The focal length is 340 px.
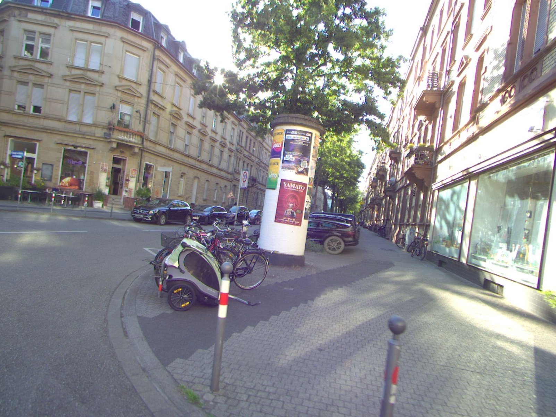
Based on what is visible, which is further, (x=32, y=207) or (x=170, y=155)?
(x=170, y=155)

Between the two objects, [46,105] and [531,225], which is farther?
[46,105]

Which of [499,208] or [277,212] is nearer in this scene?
[277,212]

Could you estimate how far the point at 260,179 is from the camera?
59523mm

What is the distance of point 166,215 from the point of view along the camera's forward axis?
1953cm

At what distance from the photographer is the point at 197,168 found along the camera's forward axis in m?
35.2

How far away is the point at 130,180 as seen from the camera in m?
25.6

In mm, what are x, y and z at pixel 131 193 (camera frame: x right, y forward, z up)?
(-10951, 25701, 1043)

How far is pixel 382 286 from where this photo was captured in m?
8.15

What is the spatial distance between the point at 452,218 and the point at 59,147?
24899 mm

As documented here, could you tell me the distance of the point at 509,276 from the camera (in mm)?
7951

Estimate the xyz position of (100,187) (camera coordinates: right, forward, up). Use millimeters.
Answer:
(-12507, 24289, 1439)

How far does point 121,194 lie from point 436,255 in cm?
2188

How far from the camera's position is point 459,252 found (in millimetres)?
11219

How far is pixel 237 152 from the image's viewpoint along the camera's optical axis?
46.3 m

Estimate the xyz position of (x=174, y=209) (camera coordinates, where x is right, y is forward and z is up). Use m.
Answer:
(-6.09, 20.13, -0.03)

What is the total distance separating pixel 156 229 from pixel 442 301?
13.6 metres

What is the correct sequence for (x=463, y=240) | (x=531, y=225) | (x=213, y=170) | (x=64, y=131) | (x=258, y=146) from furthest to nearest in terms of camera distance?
(x=258, y=146), (x=213, y=170), (x=64, y=131), (x=463, y=240), (x=531, y=225)

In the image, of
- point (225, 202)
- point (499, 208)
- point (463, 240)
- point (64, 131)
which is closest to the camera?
point (499, 208)

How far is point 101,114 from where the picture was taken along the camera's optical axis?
2426 cm

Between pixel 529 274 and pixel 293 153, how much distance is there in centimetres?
632

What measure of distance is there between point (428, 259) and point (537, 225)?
7216mm

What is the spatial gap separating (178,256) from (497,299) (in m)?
7.15
